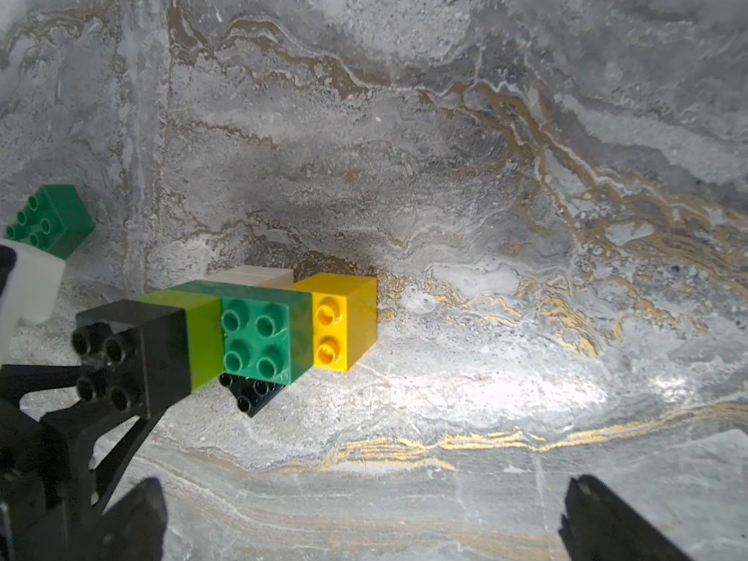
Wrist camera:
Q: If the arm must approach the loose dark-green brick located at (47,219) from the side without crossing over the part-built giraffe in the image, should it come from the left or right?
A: left
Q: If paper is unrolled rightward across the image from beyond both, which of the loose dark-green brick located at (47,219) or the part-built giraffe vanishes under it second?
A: the part-built giraffe
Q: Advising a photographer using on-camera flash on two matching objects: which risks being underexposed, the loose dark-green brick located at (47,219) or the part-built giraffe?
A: the loose dark-green brick
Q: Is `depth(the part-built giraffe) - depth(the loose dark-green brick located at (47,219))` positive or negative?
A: negative
